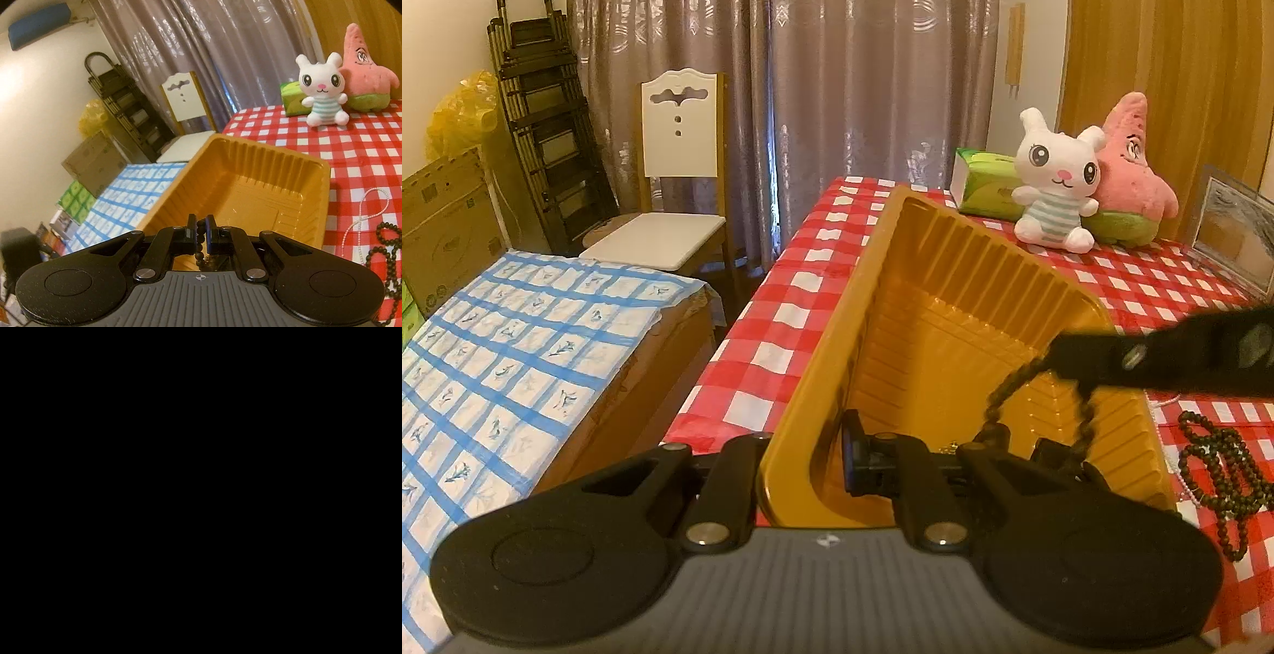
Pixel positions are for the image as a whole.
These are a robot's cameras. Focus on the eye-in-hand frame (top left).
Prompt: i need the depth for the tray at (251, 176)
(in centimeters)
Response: 32.6 cm

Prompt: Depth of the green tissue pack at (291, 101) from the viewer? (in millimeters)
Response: 453 mm

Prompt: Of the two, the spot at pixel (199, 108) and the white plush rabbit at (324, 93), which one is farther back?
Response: The spot at pixel (199, 108)

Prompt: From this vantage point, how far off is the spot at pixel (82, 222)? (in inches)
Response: 46.0 in

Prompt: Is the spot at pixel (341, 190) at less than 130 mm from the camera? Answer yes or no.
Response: No

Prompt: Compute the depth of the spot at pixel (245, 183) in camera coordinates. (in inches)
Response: 12.9 in

